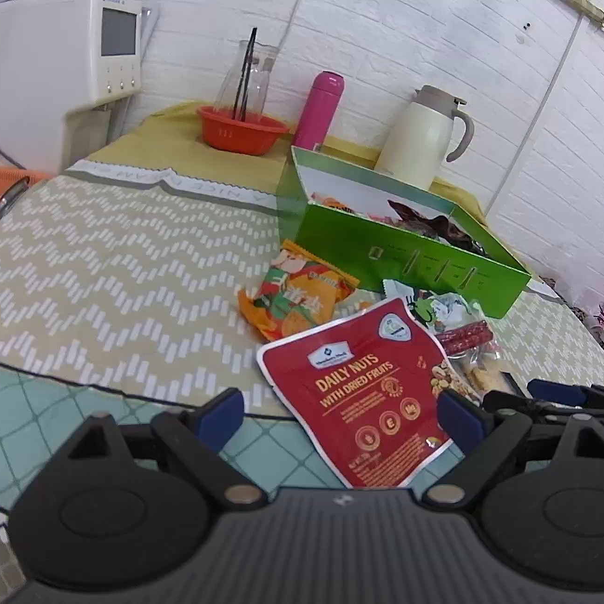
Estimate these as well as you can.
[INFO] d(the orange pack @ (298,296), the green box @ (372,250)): 3.5 inches
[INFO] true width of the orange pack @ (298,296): 2.3 inches
